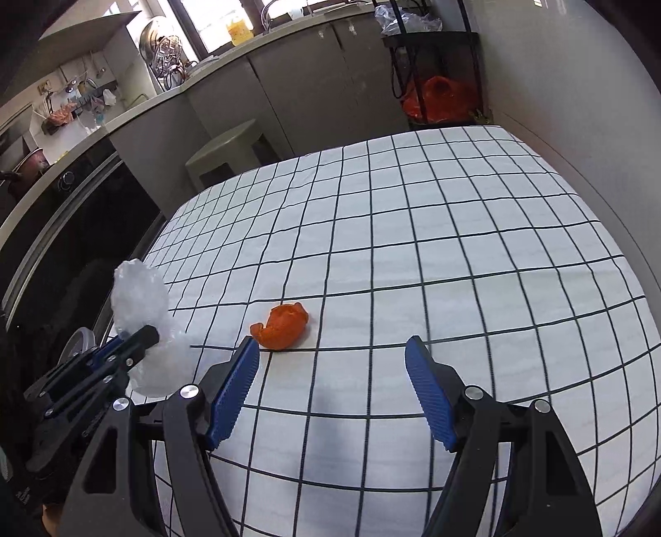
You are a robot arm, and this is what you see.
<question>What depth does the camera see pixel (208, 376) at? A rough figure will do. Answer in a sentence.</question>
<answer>Pixel (208, 376) appears at a camera distance of 0.08 m.</answer>
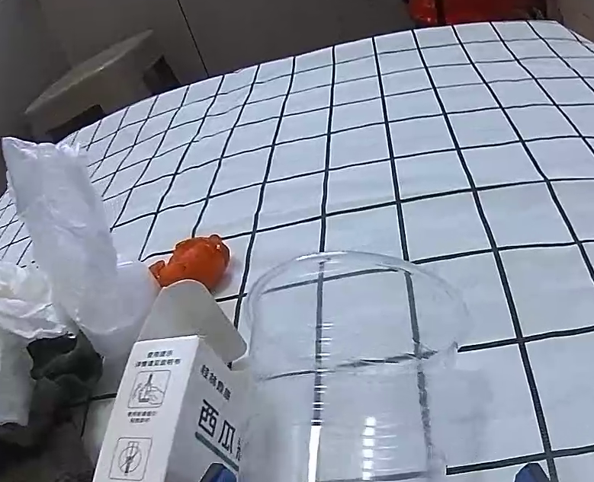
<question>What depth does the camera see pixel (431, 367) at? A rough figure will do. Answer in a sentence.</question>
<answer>Pixel (431, 367) appears at a camera distance of 0.16 m.</answer>
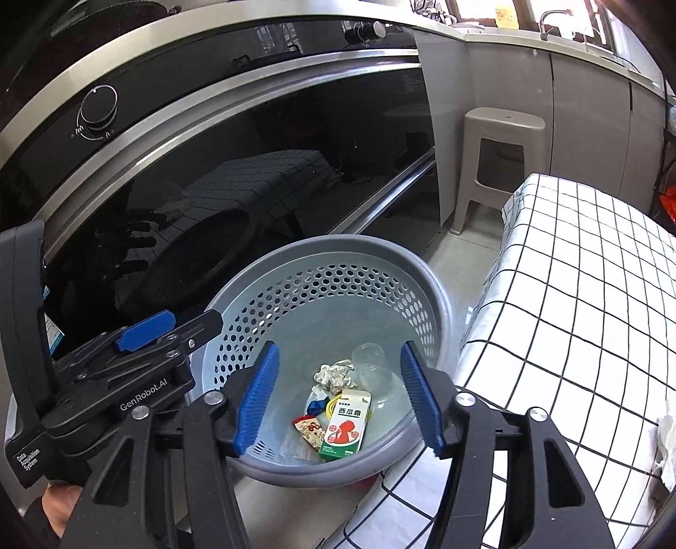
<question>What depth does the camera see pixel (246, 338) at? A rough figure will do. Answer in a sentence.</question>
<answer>Pixel (246, 338) appears at a camera distance of 0.32 m.</answer>
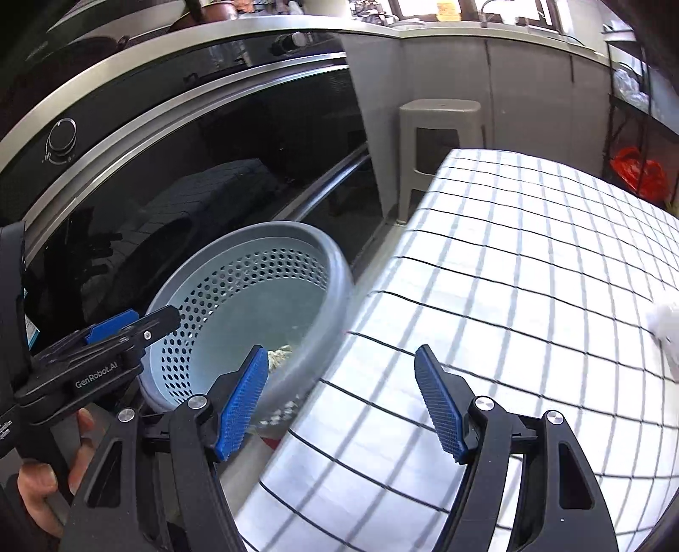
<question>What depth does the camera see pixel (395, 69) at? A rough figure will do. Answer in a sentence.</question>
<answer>Pixel (395, 69) appears at a camera distance of 0.70 m.</answer>
